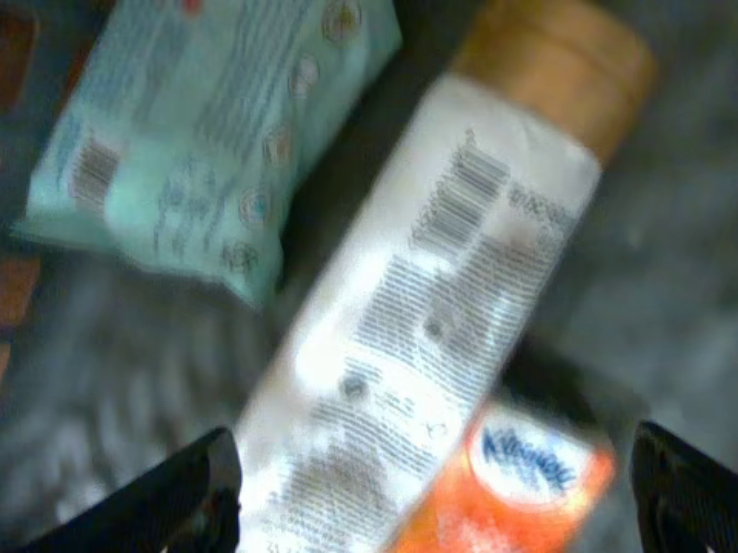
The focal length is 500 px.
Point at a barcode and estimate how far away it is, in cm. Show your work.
Position in the image: (465, 197)
Opposite edges: (438, 252), (487, 154)
Size in pixels = sqrt((487 - 438)^2 + (252 - 154)^2) = 110 px
True size: about 2.5 cm
Depth = focal length * true size / size in pixels = 500 * 2.5 / 110 = 11.4 cm
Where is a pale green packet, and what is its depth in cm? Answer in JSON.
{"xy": [223, 83], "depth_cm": 13.4}
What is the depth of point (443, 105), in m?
0.12
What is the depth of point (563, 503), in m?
0.15
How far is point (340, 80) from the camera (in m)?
0.14
